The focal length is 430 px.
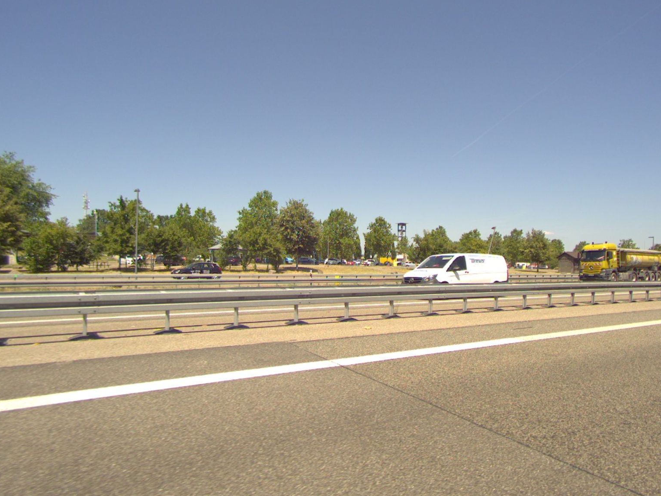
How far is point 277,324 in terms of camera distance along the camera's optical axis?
8.34 m

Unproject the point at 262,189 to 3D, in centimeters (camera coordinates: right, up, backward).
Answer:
(-1200, 983, -7413)

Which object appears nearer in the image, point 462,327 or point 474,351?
point 474,351

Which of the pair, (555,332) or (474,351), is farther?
(555,332)

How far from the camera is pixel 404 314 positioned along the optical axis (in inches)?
408

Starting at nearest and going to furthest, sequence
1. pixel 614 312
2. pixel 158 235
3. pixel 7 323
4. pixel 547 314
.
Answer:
pixel 7 323, pixel 547 314, pixel 614 312, pixel 158 235

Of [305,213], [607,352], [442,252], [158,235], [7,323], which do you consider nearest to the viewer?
[607,352]

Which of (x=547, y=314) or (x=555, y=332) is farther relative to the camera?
(x=547, y=314)

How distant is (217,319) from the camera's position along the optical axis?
28.8 feet

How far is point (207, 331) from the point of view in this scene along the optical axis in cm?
737

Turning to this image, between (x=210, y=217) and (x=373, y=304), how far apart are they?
68756 mm

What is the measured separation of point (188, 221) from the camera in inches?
2662

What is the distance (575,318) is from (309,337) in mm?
7142

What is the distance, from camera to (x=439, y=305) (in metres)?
12.7

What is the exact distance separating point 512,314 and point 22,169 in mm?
72359

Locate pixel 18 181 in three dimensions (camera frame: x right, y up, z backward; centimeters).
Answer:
(-4602, 938, -6096)

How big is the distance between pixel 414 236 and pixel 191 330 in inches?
2159

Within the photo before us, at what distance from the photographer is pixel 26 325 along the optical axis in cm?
748

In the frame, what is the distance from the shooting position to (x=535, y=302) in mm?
14562

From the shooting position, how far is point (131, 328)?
292 inches

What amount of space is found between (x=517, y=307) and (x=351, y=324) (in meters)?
6.68

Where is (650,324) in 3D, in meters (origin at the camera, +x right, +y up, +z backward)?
(7.27, -1.67, -9.99)

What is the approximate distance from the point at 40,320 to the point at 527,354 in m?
8.82
